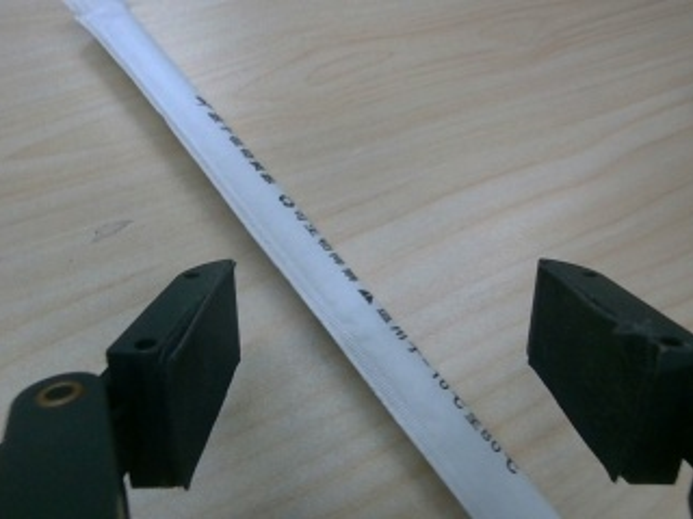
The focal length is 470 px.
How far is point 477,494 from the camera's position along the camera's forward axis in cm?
10.9

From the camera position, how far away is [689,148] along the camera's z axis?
0.554ft

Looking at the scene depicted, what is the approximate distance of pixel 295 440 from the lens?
4.57 inches

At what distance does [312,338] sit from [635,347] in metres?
0.079

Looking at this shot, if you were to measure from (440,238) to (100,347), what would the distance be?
100 mm

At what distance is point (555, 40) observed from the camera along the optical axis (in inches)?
7.46

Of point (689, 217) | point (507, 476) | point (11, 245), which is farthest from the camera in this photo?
point (689, 217)

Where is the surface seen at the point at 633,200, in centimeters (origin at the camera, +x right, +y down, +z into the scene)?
(9.7, -2.0, 15.6)

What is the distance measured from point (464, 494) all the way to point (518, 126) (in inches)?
4.83

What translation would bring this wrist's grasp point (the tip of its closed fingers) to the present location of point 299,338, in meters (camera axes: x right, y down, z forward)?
(-0.023, 0.014, 0.014)

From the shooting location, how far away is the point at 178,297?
0.081m

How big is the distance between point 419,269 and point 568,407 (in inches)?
2.42

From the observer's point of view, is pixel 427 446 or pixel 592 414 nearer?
pixel 592 414

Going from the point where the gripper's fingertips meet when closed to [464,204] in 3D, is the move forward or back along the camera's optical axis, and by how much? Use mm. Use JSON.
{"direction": "forward", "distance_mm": 37}

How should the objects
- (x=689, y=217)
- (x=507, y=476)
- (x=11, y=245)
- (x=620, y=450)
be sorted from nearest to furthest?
(x=620, y=450), (x=507, y=476), (x=11, y=245), (x=689, y=217)

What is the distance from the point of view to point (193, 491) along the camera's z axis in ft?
0.360

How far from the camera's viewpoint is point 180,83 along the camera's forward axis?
0.154m

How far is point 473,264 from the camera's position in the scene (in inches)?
5.55

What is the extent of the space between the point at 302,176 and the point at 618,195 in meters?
0.106

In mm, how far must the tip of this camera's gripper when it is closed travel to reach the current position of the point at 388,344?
17

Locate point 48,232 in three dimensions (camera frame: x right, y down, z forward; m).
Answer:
(-0.086, -0.008, 0.135)

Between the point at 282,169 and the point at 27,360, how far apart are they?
8.8 cm

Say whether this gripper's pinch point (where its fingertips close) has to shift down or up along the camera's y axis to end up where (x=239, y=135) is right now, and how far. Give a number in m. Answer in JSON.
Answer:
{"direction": "up", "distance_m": 0.049}

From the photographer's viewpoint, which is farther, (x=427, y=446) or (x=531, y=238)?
(x=531, y=238)

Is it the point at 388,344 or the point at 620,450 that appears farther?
the point at 388,344

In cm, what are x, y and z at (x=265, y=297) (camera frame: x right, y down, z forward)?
(-2.3, 1.1, 13.2)

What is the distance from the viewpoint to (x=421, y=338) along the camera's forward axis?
130 millimetres
